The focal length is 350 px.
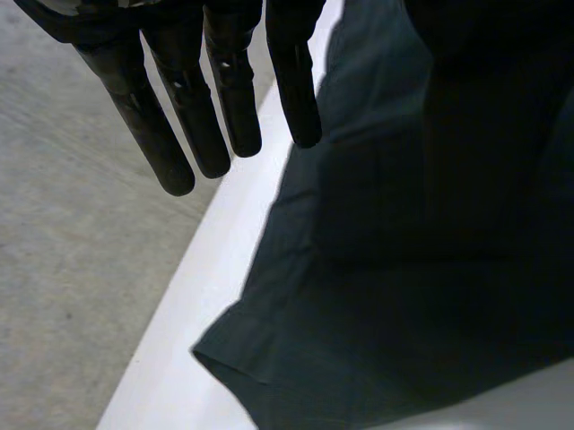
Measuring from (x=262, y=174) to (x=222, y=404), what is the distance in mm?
261

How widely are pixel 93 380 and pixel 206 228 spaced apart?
25.4 centimetres

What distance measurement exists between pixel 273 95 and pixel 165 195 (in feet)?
0.820

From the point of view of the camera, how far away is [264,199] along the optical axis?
37.5 centimetres

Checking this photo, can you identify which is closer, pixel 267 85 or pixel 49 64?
pixel 49 64

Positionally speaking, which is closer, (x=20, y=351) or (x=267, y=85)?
(x=20, y=351)

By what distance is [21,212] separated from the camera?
17.79 inches

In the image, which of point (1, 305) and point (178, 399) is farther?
point (1, 305)

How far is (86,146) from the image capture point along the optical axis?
50.0 centimetres

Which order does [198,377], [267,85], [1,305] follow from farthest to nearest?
[267,85] > [1,305] > [198,377]

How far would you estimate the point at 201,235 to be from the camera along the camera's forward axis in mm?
528

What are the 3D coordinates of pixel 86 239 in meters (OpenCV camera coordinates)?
(-0.280, 0.030, 0.487)

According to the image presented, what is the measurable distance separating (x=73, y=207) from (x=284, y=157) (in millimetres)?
312

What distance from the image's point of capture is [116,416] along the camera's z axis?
0.423 meters

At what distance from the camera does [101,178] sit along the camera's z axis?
1.660 ft

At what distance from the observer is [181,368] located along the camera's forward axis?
1.074ft

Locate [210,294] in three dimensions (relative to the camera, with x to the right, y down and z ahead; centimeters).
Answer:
(-8.0, 7.9, 36.5)

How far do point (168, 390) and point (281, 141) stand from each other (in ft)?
0.962

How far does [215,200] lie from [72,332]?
27.0cm

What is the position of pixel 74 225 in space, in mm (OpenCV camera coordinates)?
(-293, 10, 481)

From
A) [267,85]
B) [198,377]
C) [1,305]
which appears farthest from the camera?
[267,85]

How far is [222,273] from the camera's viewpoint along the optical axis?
14.40 inches

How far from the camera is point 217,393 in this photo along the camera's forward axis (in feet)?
0.820
